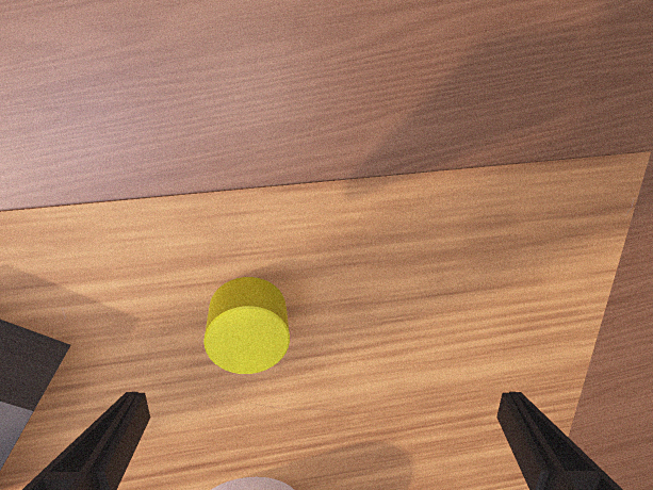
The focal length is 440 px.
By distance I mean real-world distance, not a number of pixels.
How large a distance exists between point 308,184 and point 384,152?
3.7cm

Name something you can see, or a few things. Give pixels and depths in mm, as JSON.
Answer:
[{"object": "cylinder", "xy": [247, 326], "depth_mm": 197}]

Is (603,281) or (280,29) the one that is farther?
(603,281)

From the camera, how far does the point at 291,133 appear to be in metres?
0.191

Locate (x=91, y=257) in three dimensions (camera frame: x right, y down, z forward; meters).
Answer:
(-0.107, 0.006, 0.201)

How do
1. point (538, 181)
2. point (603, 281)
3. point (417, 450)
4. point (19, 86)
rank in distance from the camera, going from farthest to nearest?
point (417, 450) > point (603, 281) > point (538, 181) > point (19, 86)

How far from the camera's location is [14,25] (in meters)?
0.160

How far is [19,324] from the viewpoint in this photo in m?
0.210

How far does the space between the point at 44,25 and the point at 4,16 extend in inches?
0.49

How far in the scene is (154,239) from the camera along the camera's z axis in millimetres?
201

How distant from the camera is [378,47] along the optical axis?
0.181m

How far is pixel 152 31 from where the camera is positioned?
167 millimetres

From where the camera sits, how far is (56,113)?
0.572ft

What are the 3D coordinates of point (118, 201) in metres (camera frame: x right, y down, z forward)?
(-0.090, -0.019, 0.191)

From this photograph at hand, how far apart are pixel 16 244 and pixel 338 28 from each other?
16.5 cm

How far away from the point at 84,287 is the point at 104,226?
0.110 ft

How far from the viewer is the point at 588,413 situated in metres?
0.306

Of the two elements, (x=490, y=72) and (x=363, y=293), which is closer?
(x=490, y=72)
